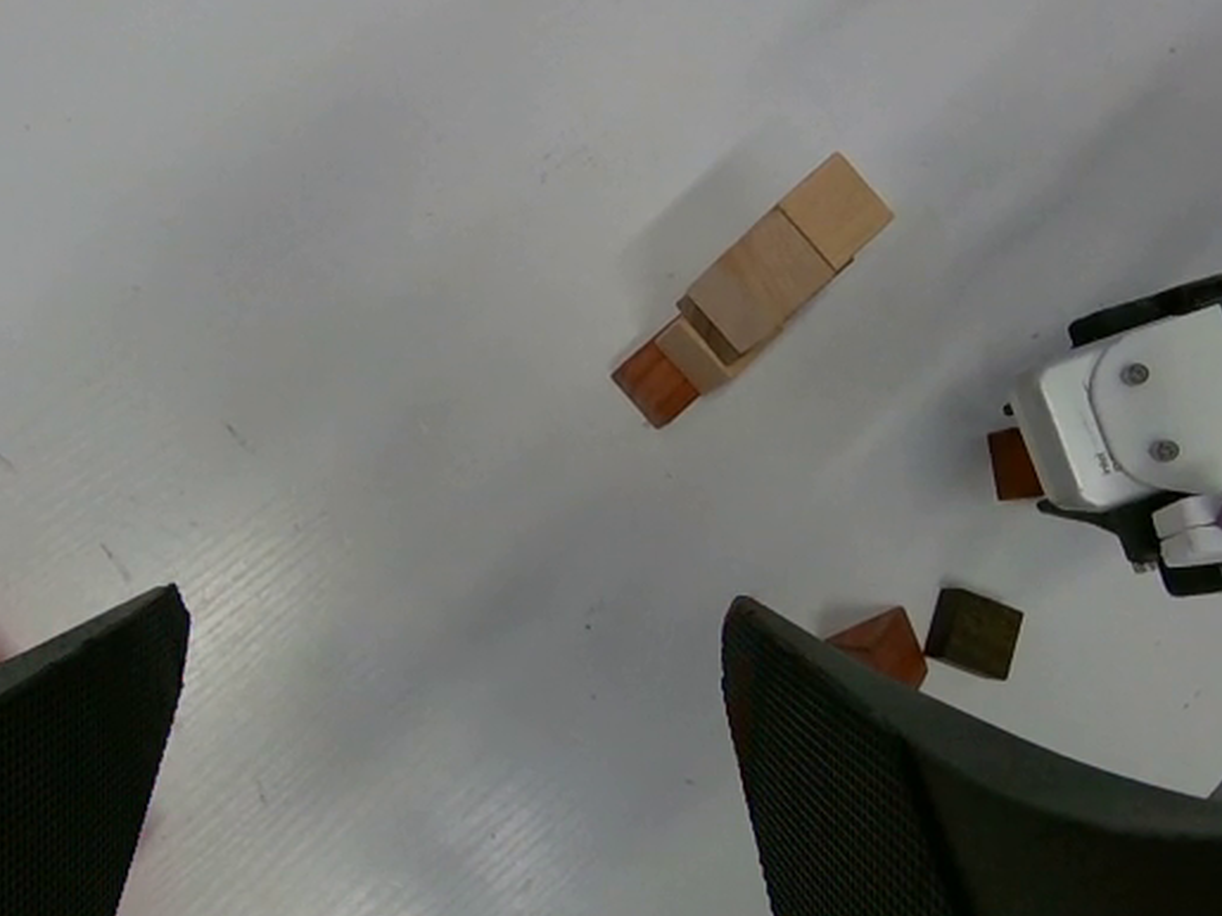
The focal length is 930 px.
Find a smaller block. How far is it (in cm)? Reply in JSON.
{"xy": [976, 632], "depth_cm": 37.3}
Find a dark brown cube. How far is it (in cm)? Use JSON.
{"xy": [1014, 485], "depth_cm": 38.8}
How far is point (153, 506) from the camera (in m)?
0.35
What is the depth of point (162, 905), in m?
0.33
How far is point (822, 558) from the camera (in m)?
0.38
